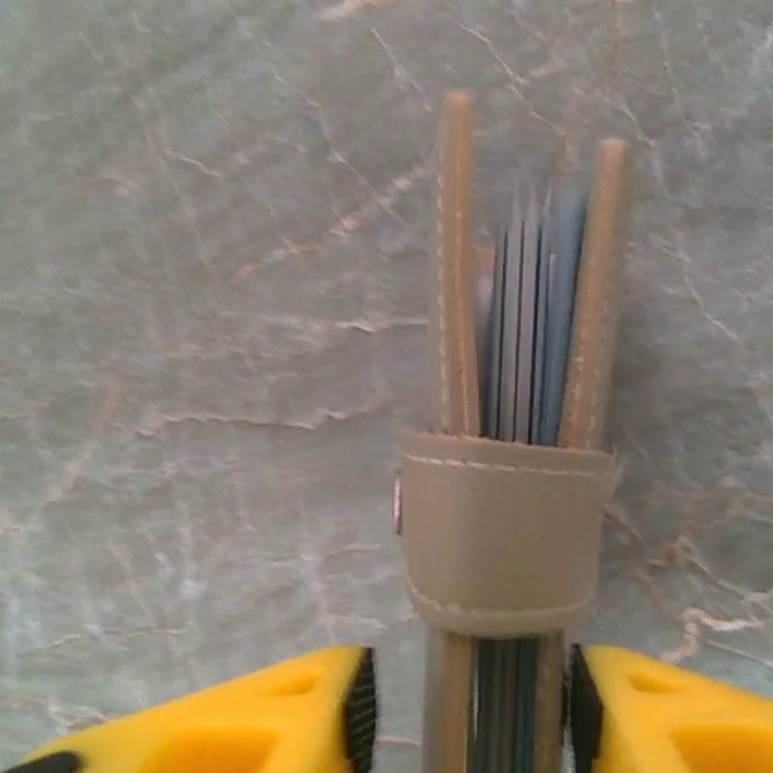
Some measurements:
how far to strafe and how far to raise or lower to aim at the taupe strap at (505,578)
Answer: 0.4 cm right, 1.7 cm up.
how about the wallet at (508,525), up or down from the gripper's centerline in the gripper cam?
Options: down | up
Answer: up
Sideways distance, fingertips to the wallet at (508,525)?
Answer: 0.4 cm right.
